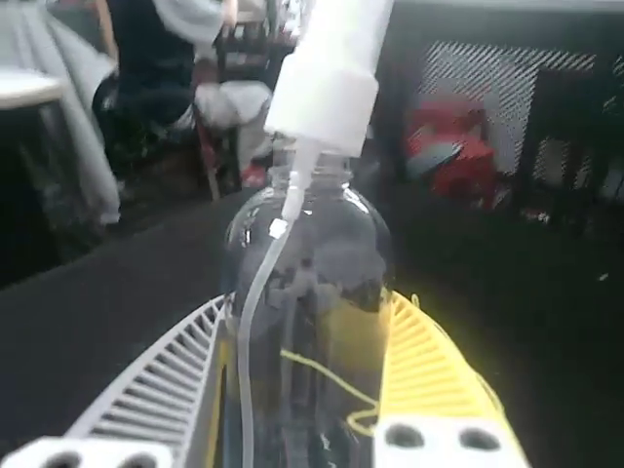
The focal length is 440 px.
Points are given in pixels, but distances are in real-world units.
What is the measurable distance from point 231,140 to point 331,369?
6.207ft

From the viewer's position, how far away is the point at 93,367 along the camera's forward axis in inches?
11.35

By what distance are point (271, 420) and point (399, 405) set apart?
0.030m

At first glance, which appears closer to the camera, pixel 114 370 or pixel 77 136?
pixel 114 370

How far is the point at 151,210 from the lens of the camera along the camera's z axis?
1.793 m

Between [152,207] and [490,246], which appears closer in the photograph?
[490,246]

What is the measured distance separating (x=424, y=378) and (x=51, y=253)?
4.890ft

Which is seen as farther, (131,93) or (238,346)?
(131,93)

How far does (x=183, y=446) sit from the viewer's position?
0.080 metres

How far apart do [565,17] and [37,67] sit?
1418mm

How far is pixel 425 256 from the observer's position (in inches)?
15.16

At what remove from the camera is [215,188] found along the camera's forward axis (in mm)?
1957

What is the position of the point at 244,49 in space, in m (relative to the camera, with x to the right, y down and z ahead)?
(-0.267, -0.835, 2.075)

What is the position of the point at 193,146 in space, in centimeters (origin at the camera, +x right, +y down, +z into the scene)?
(-44.1, -33.3, 181.4)

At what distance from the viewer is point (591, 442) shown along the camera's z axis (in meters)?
0.231

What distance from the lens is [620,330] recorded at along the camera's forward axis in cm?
30.2

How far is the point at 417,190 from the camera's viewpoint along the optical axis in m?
0.503
